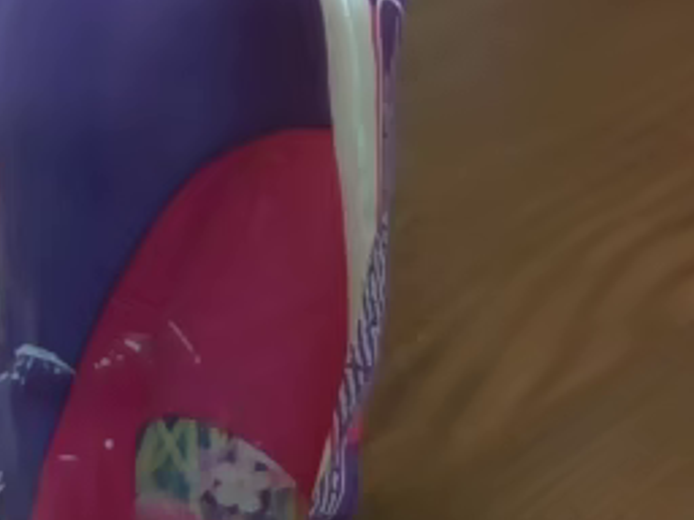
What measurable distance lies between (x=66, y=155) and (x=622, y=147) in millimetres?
454

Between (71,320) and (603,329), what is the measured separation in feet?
1.245

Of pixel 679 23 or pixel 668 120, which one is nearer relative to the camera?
pixel 668 120

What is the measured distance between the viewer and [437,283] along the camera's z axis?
0.429m

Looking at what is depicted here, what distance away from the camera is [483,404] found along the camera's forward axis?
1.281 feet

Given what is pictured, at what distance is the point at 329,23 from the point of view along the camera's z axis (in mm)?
67

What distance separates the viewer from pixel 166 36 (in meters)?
0.063

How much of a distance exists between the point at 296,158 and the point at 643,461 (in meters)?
0.347

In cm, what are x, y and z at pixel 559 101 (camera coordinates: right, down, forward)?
(10.9, -8.4, 50.9)

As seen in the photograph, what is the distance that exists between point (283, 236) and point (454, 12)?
1.689 ft

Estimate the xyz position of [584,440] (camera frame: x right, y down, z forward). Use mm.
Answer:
(93, 74, 383)

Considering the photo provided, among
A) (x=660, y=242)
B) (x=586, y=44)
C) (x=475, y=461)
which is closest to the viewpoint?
(x=475, y=461)

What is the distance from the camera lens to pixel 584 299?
42.7 cm

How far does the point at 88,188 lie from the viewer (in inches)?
2.51

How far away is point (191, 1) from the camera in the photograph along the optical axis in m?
0.063

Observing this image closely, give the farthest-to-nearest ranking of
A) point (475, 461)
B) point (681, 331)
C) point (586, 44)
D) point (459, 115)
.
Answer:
1. point (586, 44)
2. point (459, 115)
3. point (681, 331)
4. point (475, 461)

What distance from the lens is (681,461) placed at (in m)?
0.380

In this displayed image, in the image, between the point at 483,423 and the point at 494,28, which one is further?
the point at 494,28

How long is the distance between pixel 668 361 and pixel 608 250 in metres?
0.062

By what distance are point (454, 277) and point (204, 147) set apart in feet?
1.225

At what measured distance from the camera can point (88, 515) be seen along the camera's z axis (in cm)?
6.0

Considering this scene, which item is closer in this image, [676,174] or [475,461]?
[475,461]

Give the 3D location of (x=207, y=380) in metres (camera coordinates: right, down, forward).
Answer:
(-0.010, 0.009, 0.062)
